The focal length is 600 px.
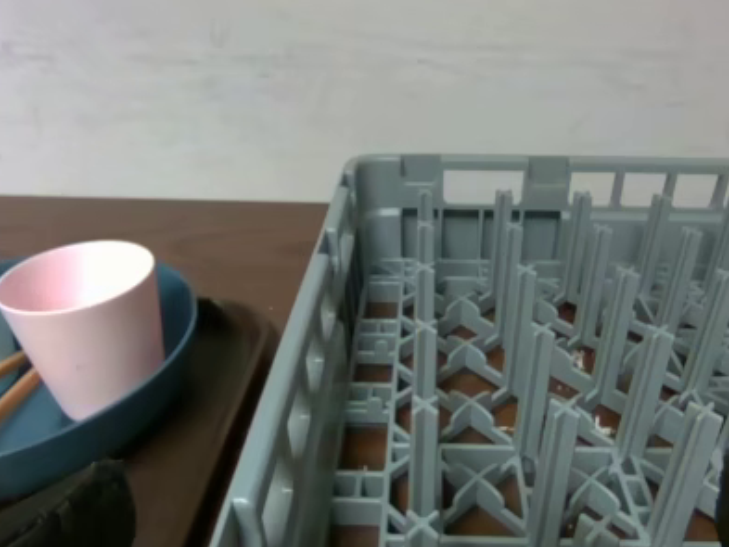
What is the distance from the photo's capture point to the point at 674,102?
20.79 inches

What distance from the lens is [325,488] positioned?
27.1cm

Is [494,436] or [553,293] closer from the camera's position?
[494,436]

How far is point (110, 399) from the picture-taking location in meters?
0.326

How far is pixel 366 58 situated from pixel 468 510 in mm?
411

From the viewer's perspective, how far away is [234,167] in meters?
0.615

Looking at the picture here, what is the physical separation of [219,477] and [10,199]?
1.586ft

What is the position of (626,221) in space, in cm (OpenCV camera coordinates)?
(18.9, -3.8, 42.2)

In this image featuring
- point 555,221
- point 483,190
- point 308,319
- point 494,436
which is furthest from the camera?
point 483,190

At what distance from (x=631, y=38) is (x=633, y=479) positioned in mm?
395

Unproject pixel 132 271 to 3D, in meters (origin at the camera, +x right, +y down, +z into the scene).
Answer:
(-0.125, -0.001, 0.338)

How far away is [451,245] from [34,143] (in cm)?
45.0

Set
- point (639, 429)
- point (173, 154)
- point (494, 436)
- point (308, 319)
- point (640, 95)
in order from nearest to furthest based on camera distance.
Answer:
point (308, 319) < point (639, 429) < point (494, 436) < point (640, 95) < point (173, 154)

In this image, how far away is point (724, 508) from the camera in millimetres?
88

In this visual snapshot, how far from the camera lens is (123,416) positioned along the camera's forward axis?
0.978 feet

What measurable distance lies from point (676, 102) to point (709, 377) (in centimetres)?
30.4

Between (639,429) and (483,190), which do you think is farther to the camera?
(483,190)

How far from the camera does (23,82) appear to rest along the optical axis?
60.3cm

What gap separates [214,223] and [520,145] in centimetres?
30.0

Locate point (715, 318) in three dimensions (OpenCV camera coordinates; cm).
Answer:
(19.6, 2.5, 32.0)

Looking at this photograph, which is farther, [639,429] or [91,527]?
[639,429]

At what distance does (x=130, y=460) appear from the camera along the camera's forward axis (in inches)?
12.58

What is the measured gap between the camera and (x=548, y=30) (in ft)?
1.690
